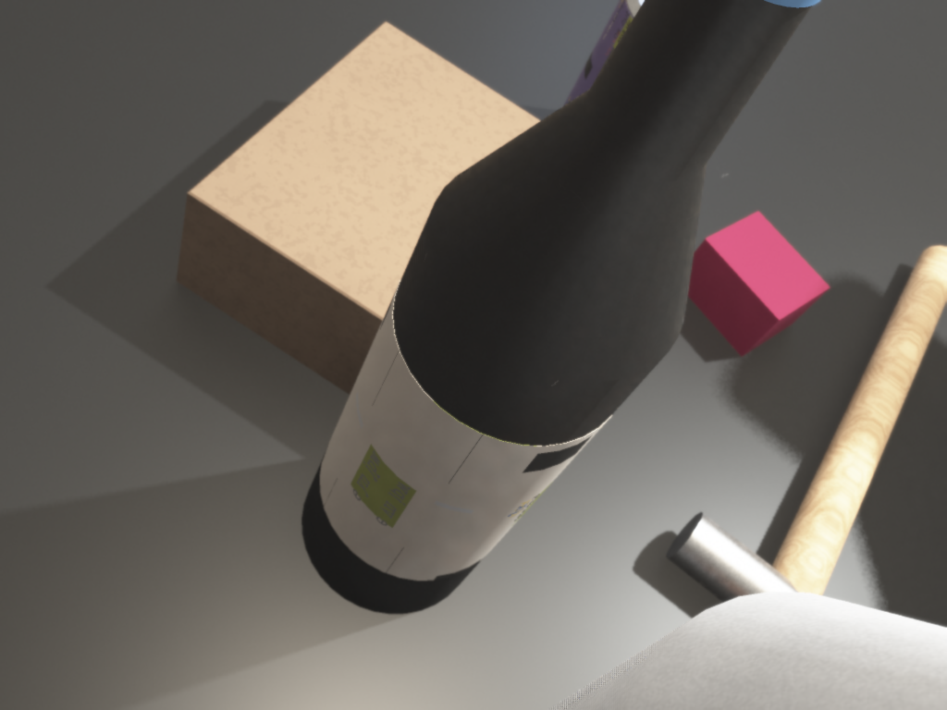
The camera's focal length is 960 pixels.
What distance separates point (375,165) from the camera? Use a full sentence.
Answer: The range from the camera to point (375,165) is 43.3 cm.
What distance separates point (485,267) from the camera? Use a full sentence.
Answer: The range from the camera to point (485,267) is 23.5 cm.
What distance separates the hammer at pixel (837,467) from the camera? Use a full sentence.
Answer: The range from the camera to the hammer at pixel (837,467) is 48.0 cm.
What distance separates the block at pixel (752,282) from the camera? Use a full sentence.
Answer: The range from the camera to the block at pixel (752,282) is 51.2 cm.
What distance separates point (795,282) from the camera? Use a full sentence.
Answer: The range from the camera to point (795,282) is 52.4 cm.
What distance separates point (24,510) from the camera? Use a full sentence.
Answer: The range from the camera to point (24,510) is 36.4 cm.
